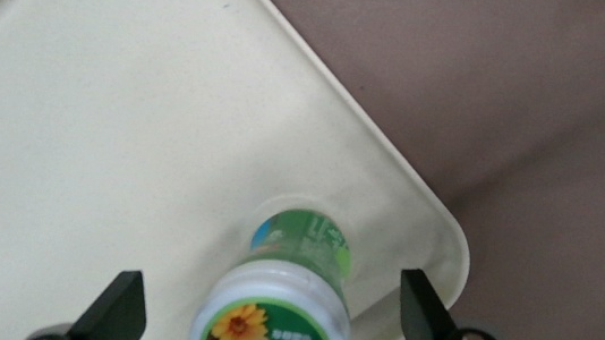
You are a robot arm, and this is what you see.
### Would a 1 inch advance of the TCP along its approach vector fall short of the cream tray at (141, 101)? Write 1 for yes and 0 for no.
1

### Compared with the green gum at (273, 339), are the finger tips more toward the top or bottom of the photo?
top

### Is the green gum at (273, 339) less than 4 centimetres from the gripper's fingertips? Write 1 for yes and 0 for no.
1

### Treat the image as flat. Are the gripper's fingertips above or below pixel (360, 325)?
above

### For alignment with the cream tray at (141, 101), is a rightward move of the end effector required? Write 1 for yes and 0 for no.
0

